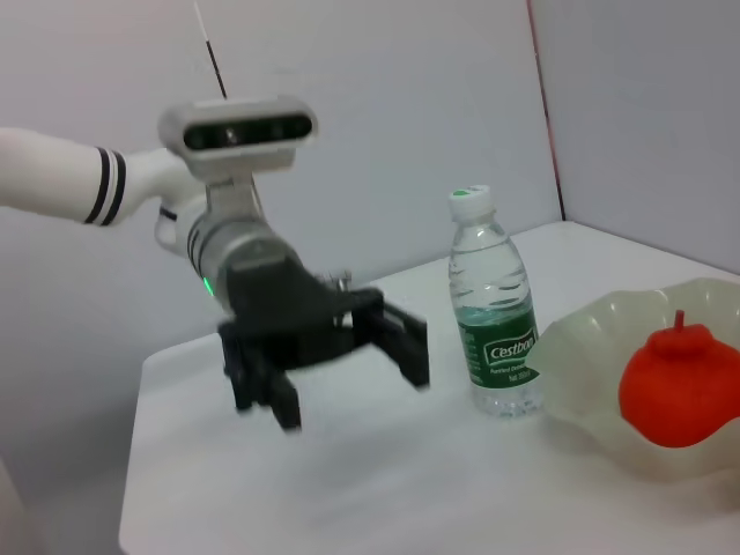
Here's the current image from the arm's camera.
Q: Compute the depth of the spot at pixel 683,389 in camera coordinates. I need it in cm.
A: 44.3
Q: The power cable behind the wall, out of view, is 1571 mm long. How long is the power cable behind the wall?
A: 1571 mm
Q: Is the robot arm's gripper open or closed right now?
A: It looks open
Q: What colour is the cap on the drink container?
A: The cap is mostly white with a bit of green on top.
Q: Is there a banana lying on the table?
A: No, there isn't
